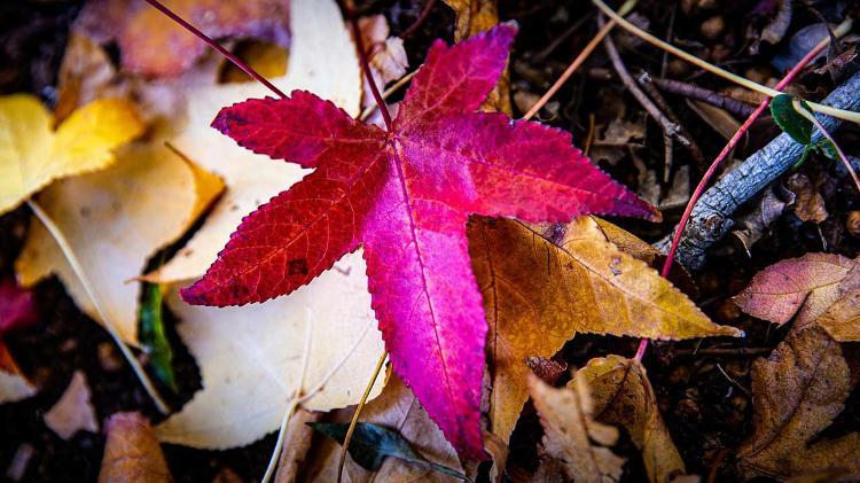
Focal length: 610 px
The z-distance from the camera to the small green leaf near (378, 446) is 171mm.
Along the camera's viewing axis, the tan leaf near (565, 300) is 150mm out.
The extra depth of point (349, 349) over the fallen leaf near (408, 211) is 32mm.
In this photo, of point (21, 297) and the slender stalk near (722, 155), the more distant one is point (21, 297).
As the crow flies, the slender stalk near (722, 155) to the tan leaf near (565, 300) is 52mm.
